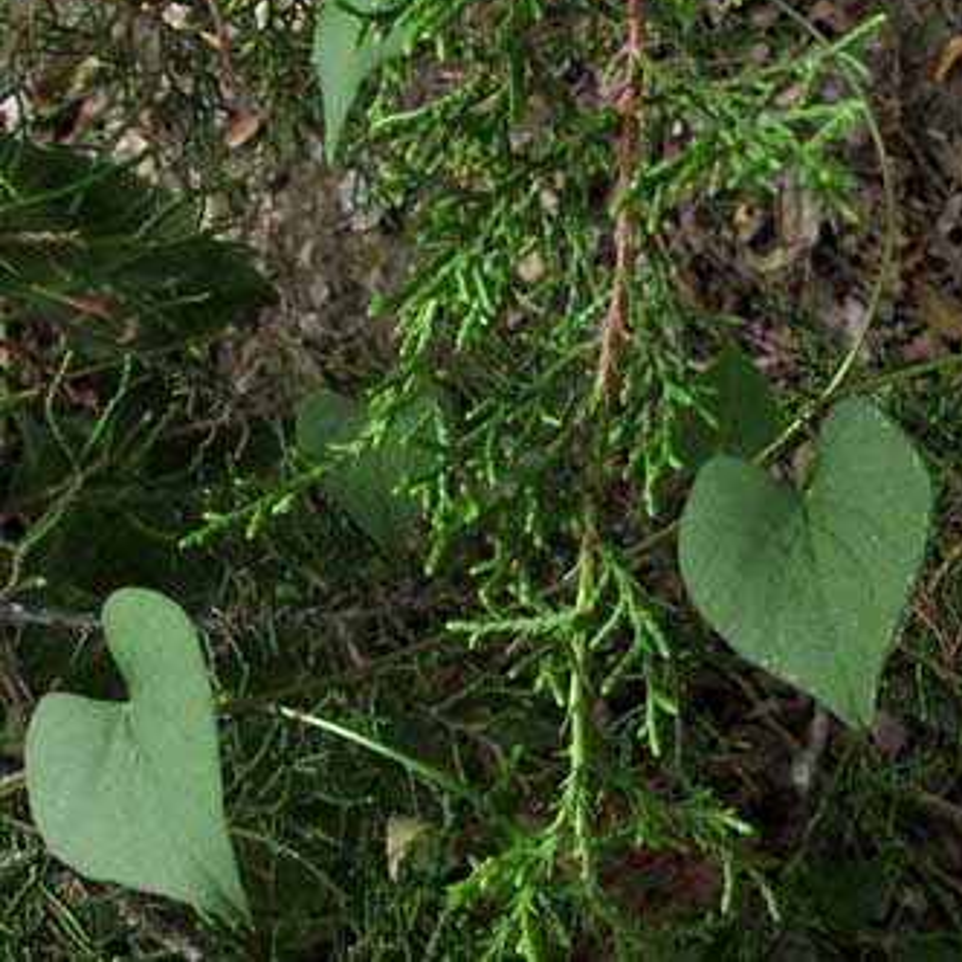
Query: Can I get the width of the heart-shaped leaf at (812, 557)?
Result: about 51 millimetres
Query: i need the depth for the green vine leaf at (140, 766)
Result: about 540 millimetres
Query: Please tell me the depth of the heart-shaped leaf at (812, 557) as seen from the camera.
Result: about 513 millimetres
